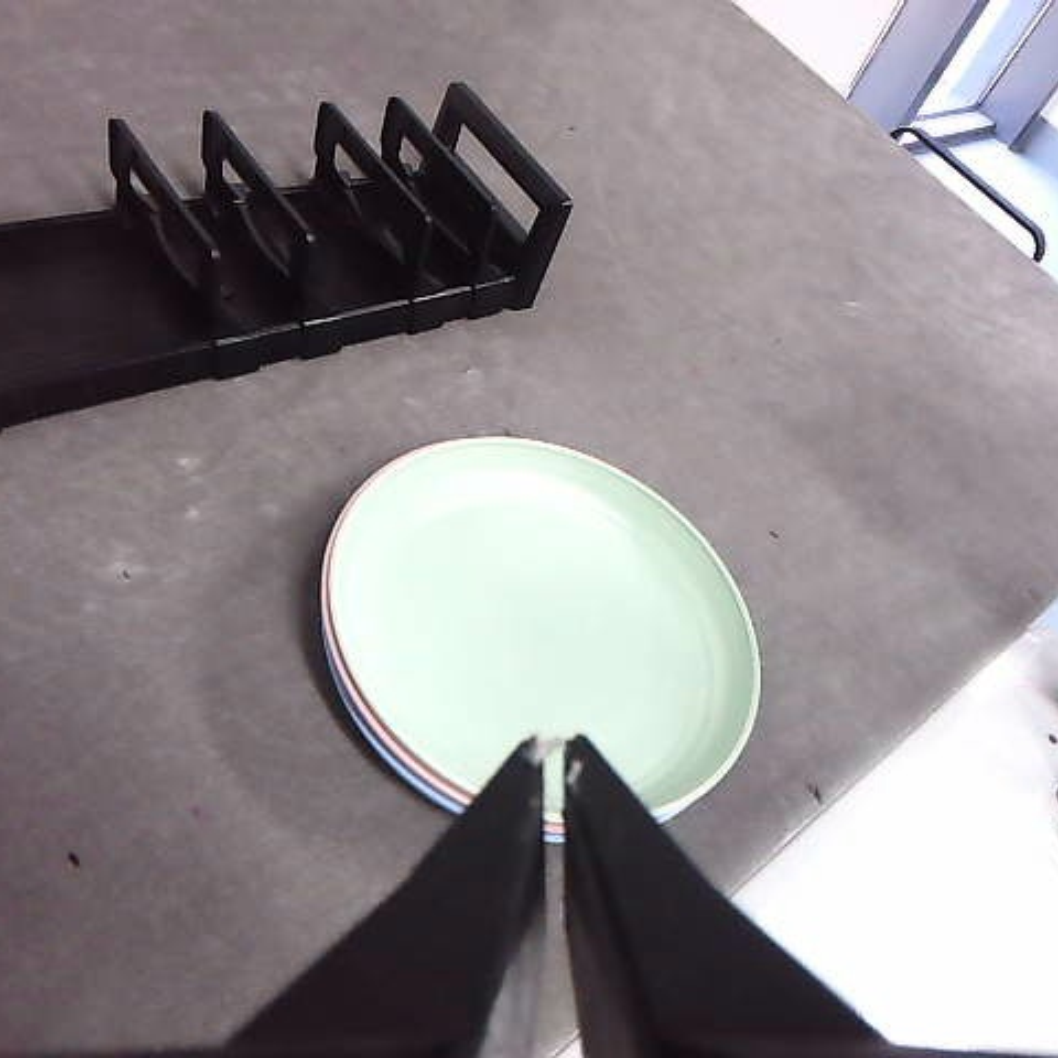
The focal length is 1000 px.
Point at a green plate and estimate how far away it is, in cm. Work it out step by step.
Position in the image: (516, 594)
Opposite edges: (323, 594), (756, 648)
Span in pixels = √((756 − 323)² + (648 − 594)²) = 436 px
Actual span ≈ 20.8 cm
Distance = focal length × actual span ÷ span in pixels = 1000 × 20.8 ÷ 436 = 47.7 cm
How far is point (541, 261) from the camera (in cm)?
60.9
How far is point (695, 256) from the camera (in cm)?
74.2
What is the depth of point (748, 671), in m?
0.478
